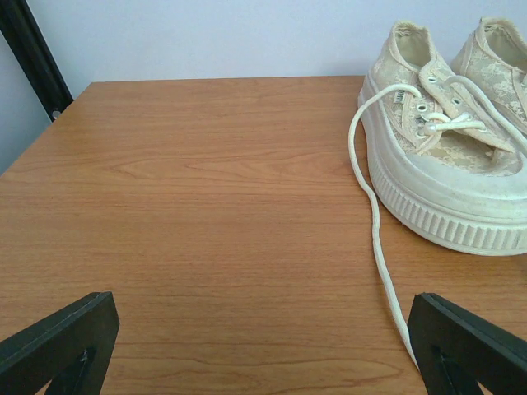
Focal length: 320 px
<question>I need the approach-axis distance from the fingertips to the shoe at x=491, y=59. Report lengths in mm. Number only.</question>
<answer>252</answer>
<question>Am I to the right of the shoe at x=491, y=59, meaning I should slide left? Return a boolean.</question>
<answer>False</answer>
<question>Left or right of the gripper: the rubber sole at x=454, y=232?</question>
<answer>right</answer>
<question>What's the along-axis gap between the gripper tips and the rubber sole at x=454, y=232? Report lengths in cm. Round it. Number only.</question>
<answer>10</answer>
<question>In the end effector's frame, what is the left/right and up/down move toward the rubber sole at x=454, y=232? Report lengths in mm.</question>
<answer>right: 122 and down: 33</answer>
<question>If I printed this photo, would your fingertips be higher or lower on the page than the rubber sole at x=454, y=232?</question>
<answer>Lower</answer>
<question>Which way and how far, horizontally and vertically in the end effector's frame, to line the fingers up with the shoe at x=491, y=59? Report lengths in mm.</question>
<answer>right: 212 and up: 65</answer>
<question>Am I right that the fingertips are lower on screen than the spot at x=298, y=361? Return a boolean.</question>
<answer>False</answer>
